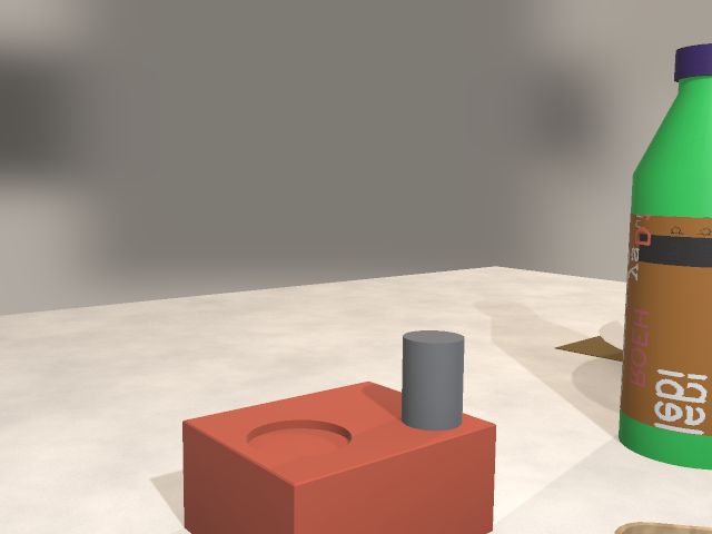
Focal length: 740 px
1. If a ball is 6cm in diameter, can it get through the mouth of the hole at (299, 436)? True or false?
False.
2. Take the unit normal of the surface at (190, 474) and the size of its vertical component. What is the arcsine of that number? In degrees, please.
0°.
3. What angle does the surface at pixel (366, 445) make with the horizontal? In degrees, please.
0°.
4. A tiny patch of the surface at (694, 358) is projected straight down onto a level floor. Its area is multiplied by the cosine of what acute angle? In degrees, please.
90°.
